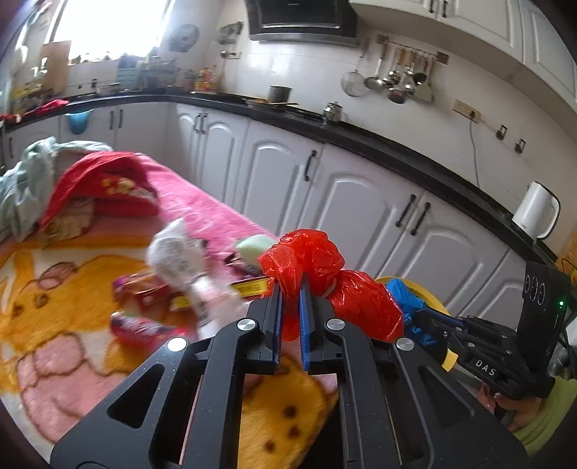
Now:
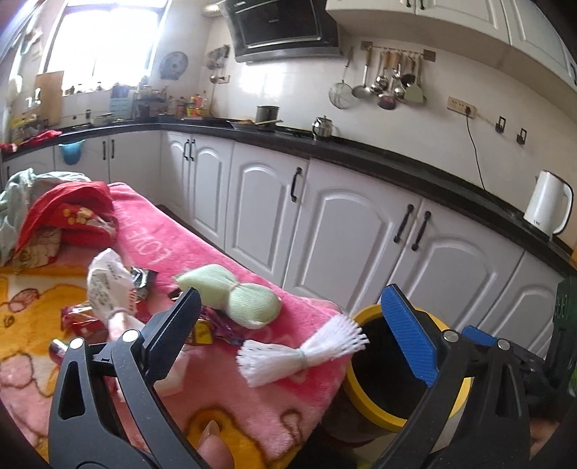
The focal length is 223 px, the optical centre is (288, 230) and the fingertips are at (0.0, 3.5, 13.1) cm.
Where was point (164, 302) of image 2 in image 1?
[220, 268]
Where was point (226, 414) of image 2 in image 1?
[292, 361]
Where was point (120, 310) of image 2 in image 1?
[203, 274]
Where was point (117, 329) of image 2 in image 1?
[207, 293]
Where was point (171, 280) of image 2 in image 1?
[219, 248]
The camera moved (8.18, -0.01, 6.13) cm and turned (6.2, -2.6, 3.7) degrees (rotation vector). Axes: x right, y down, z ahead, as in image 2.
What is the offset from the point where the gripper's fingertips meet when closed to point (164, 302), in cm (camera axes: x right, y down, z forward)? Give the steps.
Same point in image 1: (220, 268)
Lens distortion: too large to triangulate
Depth ≈ 25.5 cm
Right of the camera ≈ -16.8 cm
Down from the camera ≈ 9.8 cm
From the fingertips = (right, down, depth) − fingertips = (-16.8, 9.8, 25.5) − (0.0, 3.5, 13.1) = (-16.8, 6.3, 12.4) cm
Between the fingers? no
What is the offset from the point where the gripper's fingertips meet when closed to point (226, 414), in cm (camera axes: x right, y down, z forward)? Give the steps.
Same point in image 1: (292, 361)
Lens distortion: too large to triangulate
Depth ≈ 14.9 cm
Right of the camera ≈ -5.8 cm
Down from the camera ≈ 17.4 cm
From the fingertips = (right, down, depth) − fingertips = (-5.8, 17.4, 14.9) − (0.0, 3.5, 13.1) = (-5.8, 13.9, 1.8) cm
Between the fingers? no
